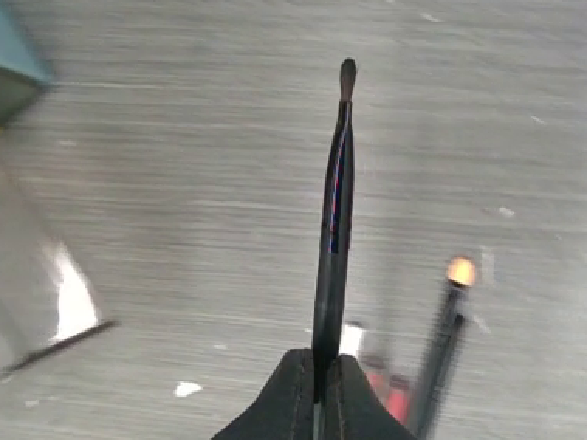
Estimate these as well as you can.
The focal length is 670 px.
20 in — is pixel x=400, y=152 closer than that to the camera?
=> Yes.
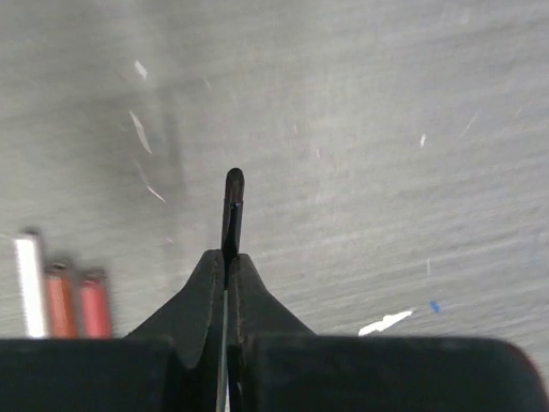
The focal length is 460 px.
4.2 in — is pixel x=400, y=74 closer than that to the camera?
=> No.
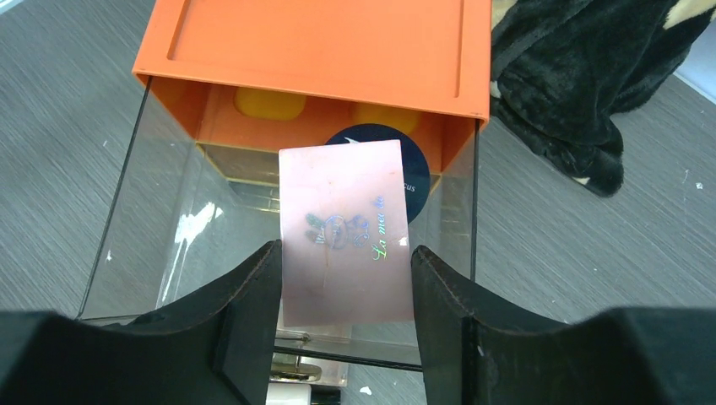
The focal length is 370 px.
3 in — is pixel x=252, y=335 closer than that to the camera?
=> No.
